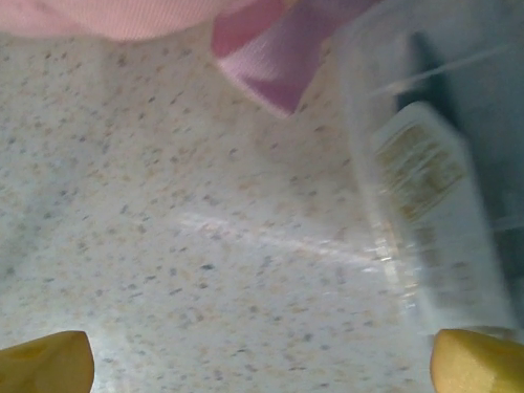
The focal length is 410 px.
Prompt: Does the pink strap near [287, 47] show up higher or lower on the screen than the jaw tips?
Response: higher

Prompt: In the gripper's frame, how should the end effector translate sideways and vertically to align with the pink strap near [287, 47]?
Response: 0.8 centimetres right; 5.9 centimetres up

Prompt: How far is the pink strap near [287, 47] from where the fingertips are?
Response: 8.4 centimetres

